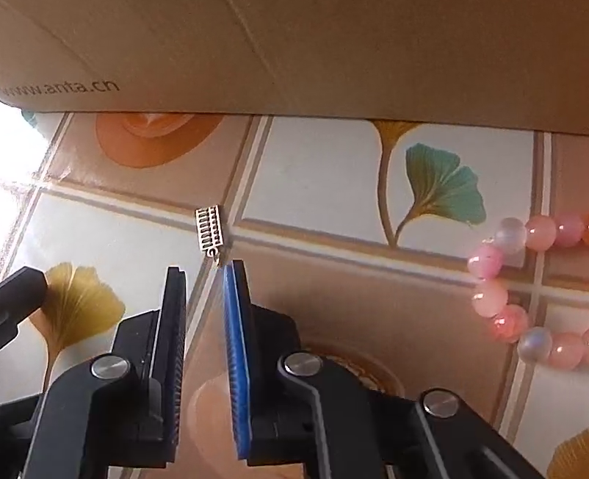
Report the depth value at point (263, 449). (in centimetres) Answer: 7.4 centimetres
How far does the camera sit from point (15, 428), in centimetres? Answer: 6.7 centimetres
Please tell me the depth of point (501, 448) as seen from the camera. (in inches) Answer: 2.6 inches
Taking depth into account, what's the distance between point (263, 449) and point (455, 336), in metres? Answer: 0.066 metres
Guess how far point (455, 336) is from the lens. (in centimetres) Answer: 11.7 centimetres
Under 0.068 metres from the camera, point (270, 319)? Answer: No
